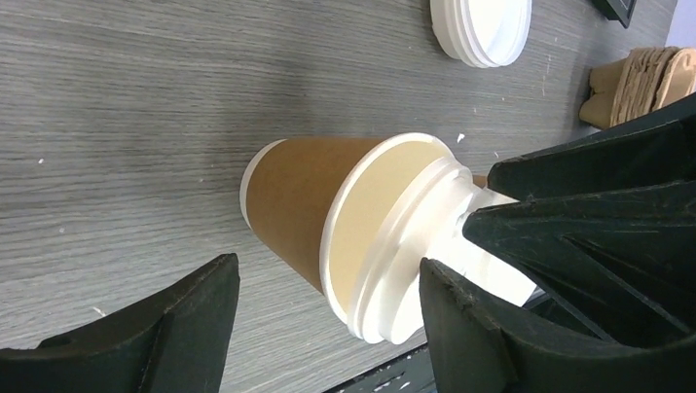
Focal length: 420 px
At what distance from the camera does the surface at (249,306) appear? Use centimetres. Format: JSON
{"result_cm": 24.7}
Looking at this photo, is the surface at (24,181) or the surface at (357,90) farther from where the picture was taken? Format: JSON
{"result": "surface at (357,90)"}
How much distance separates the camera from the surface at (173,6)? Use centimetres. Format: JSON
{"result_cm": 18.5}
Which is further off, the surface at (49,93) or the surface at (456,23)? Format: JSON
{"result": "surface at (456,23)"}
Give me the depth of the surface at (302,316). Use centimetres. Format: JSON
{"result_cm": 27.9}
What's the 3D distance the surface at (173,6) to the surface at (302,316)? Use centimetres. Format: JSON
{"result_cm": 19.5}
